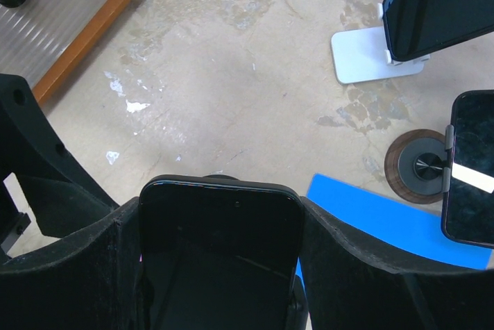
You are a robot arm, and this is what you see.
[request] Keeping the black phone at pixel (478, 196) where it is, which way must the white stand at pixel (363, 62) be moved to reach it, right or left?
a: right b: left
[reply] a
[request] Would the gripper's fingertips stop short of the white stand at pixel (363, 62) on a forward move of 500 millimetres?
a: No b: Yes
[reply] a
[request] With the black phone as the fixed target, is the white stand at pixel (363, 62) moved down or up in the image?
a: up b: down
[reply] b
